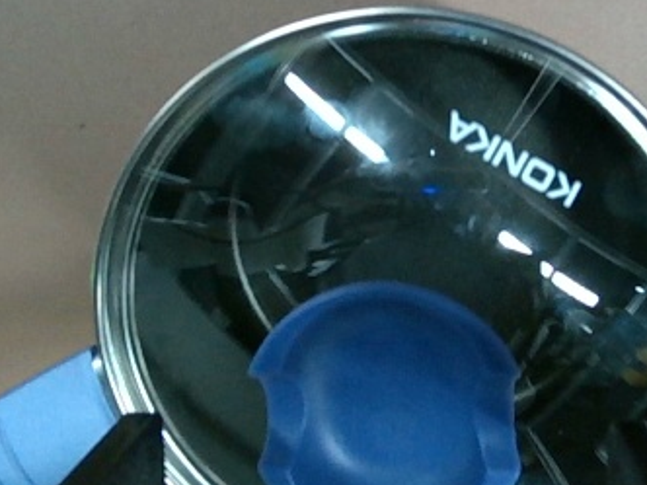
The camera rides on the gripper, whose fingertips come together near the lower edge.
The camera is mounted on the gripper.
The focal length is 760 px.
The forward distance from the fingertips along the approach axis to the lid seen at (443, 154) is 4.6 cm.
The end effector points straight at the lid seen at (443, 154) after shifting 1.3 cm to the right and 6.5 cm up.
